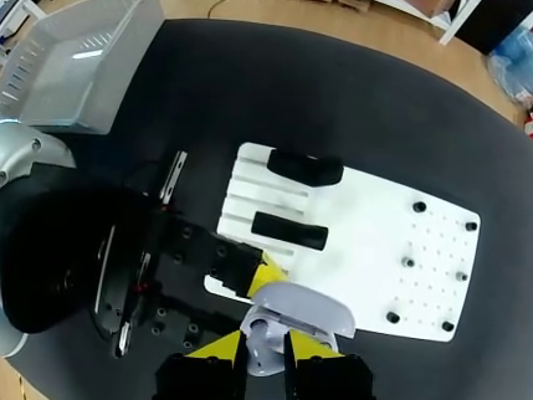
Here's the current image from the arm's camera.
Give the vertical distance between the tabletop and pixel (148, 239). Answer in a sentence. It's 143 mm up.
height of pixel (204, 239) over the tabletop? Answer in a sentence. Its height is 137 mm.
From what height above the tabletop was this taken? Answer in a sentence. It's 260 mm up.
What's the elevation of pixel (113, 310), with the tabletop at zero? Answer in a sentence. It's 141 mm up.
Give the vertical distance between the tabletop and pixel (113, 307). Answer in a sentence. Its height is 141 mm.
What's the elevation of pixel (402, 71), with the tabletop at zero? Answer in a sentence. It's 0 mm up.
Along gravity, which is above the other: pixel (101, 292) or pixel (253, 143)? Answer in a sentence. It's pixel (101, 292).
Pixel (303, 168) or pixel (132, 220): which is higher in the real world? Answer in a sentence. It's pixel (132, 220).
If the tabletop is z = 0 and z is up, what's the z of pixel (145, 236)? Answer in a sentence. Its height is 144 mm.
